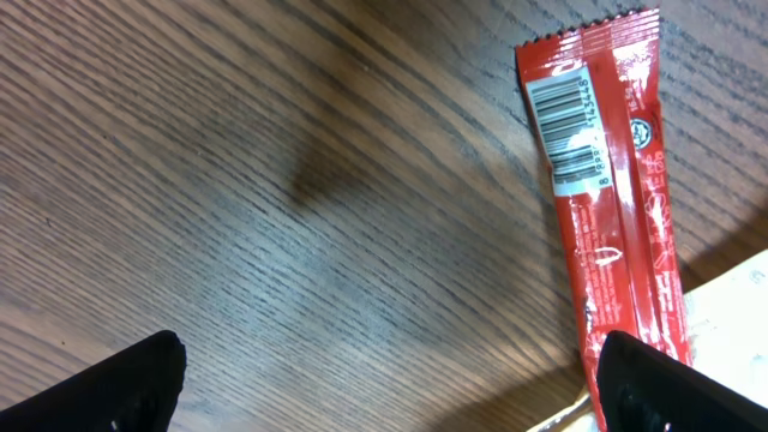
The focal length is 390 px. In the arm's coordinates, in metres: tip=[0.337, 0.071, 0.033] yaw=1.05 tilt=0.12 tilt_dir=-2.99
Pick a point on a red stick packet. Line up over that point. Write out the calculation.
Red stick packet: at (588, 67)
Where the gripper would land: (392, 272)
Error right in the picture ≈ 0.052 m
Error up in the picture ≈ 0.067 m
Picture right, in the arm's axes = (cos(yaw), sin(yaw)) = (cos(1.05), sin(1.05)) = (0.498, 0.867)
Picture up, in the arm's axes = (-sin(yaw), cos(yaw)) = (-0.867, 0.498)
Move = error right × picture right + error up × picture up = 0.052 × (0.498, 0.867) + 0.067 × (-0.867, 0.498) = (-0.032, 0.078) m
New position = tip + move = (0.337, 0.071) + (-0.032, 0.078) = (0.305, 0.149) m
Distance to move = √((-0.032)² + 0.078²) = 0.084 m
Lined up already (within 0.02 m)? 0.084 ≥ 0.02, so no
